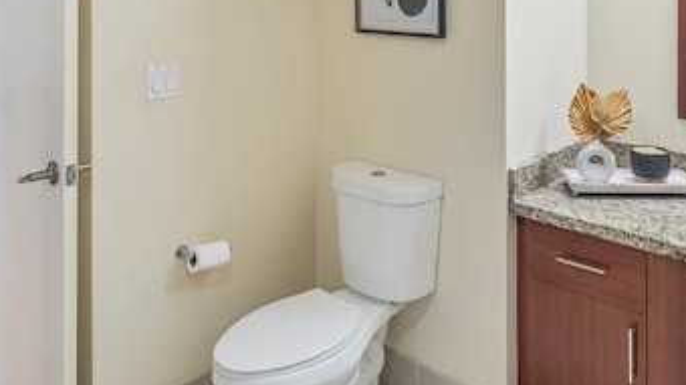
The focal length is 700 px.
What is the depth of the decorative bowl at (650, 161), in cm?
226.8
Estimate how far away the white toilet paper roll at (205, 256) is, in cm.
230.7
